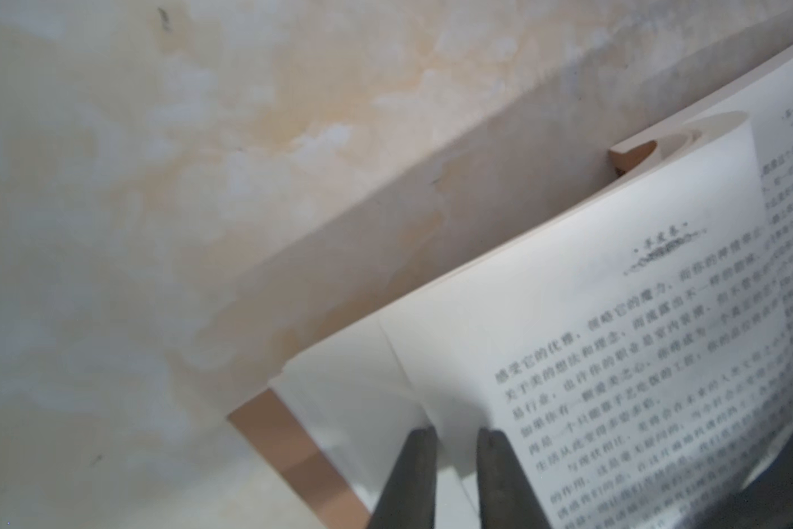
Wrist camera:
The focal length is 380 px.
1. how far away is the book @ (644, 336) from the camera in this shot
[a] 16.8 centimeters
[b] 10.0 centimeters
b
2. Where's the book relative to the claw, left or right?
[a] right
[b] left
a
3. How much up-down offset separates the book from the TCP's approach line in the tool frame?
Up by 1.6 centimeters.
